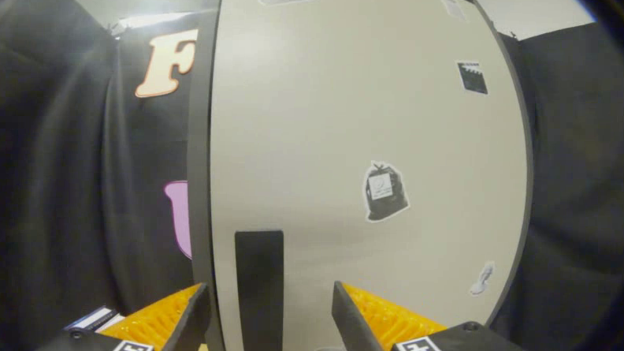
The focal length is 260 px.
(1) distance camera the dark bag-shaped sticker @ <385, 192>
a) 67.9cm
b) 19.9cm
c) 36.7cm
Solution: b) 19.9cm
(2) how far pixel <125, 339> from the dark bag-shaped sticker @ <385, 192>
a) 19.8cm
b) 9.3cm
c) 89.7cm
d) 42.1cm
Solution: a) 19.8cm
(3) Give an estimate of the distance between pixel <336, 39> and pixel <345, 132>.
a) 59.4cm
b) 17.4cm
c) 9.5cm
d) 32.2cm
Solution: c) 9.5cm
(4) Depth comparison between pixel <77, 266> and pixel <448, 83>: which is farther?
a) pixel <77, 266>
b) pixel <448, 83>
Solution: a) pixel <77, 266>
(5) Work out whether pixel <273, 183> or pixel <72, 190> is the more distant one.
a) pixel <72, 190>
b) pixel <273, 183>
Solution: a) pixel <72, 190>
